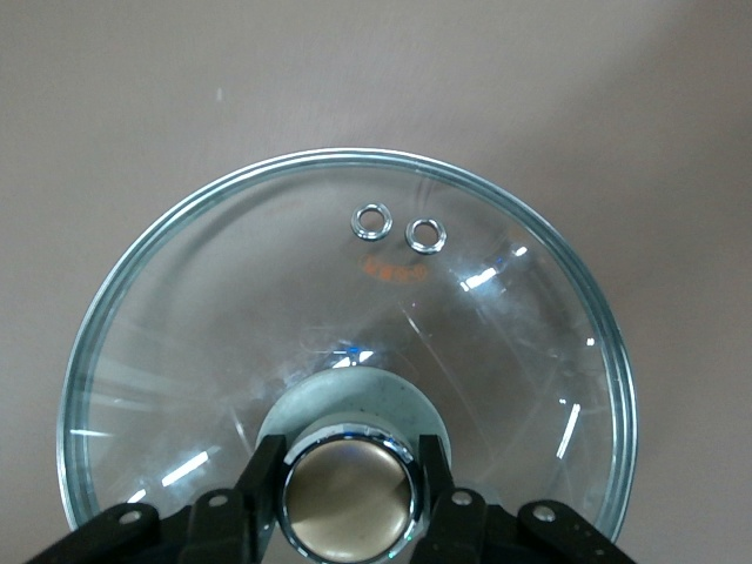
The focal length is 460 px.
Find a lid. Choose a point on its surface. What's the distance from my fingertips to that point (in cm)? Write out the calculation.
Where the fingertips would meet: at (351, 459), depth ≈ 16.4 cm
Lid: at (311, 263), depth ≈ 21.3 cm
Ahead = object depth - fingertip depth = 21.3 - 16.4 = 4.9 cm
Right of the fingertips ≈ -2.1 cm
Down from the fingertips ≈ -7.3 cm
Total distance = √(ahead² + right² + down²) = √(4.9² + (-2.1)² + (-7.3)²) = 9.0 cm
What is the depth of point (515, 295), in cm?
21.4
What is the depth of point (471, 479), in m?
0.219
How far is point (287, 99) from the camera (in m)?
0.216
